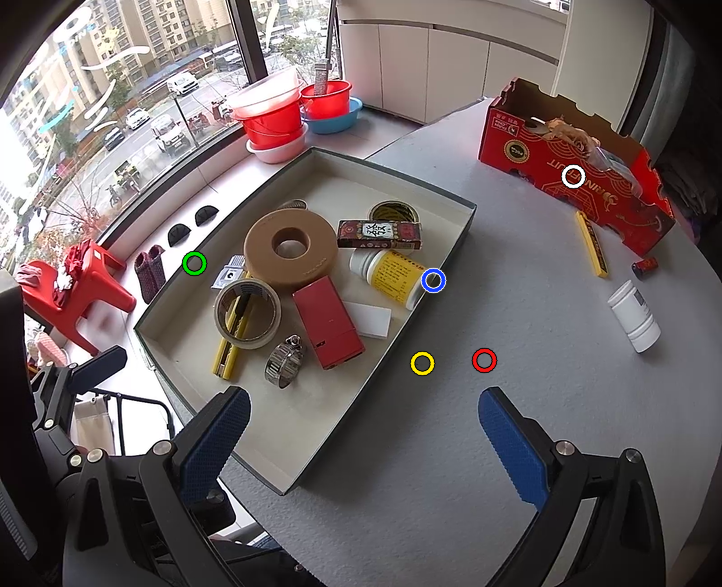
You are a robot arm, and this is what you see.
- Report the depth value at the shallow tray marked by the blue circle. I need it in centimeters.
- Depth: 20.6 cm.
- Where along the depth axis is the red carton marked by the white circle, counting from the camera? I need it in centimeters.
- Somewhere near 24.1 cm.
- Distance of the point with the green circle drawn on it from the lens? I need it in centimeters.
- It's roughly 23.4 cm from the lens.
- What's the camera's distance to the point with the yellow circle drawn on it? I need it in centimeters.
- It's 20.9 cm away.
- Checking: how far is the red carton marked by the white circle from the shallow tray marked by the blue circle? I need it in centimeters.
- 25.1 cm or so.
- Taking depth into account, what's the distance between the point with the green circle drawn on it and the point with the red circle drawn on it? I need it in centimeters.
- About 27.8 cm, straight-line.
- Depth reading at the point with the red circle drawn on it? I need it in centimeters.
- Around 20.6 cm.
